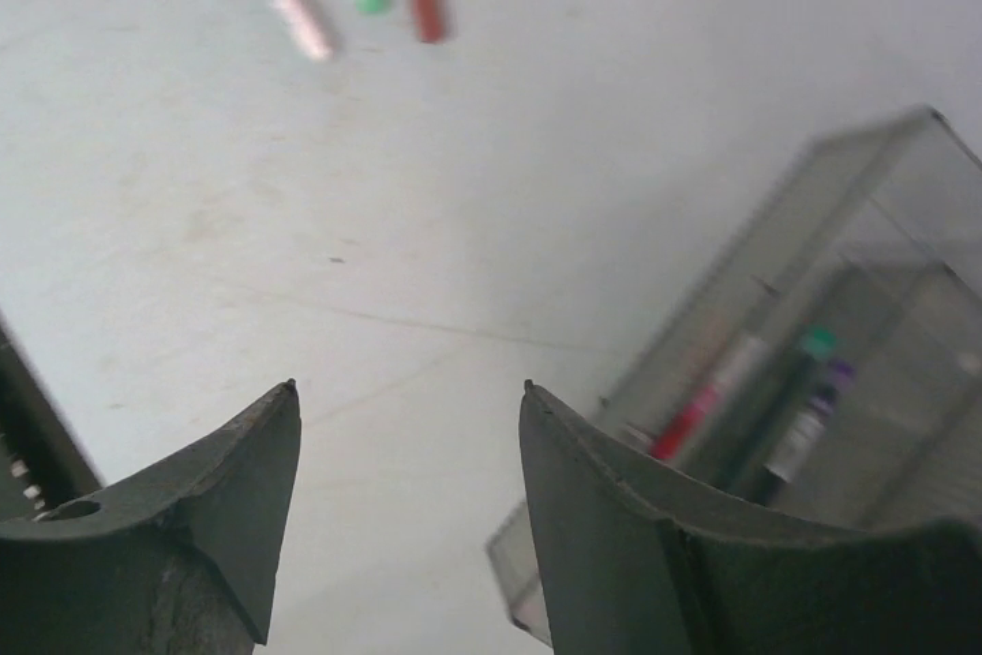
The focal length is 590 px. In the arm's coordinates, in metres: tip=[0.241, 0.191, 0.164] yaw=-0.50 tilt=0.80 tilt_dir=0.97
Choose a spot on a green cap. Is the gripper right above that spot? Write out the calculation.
Green cap: pixel (817, 344)
Going straight down, the gripper lands at: (380, 332)
Error right in the picture ≈ 0.195 m
Error up in the picture ≈ -0.002 m
Picture right, in the arm's axes = (cos(yaw), sin(yaw)) = (cos(-0.50), sin(-0.50)) = (0.878, -0.479)
Picture up, in the arm's axes = (-sin(yaw), cos(yaw)) = (0.479, 0.878)
Move = error right × picture right + error up × picture up = 0.195 × (0.878, -0.479) + (-0.002) × (0.479, 0.878) = (0.170, -0.095) m
Goal = tip + move = (0.241, 0.191) + (0.170, -0.095) = (0.411, 0.096) m
Distance to move = √(0.170² + (-0.095)²) = 0.195 m
Lined up (within 0.02 m)? 0.195 ≥ 0.02, so no
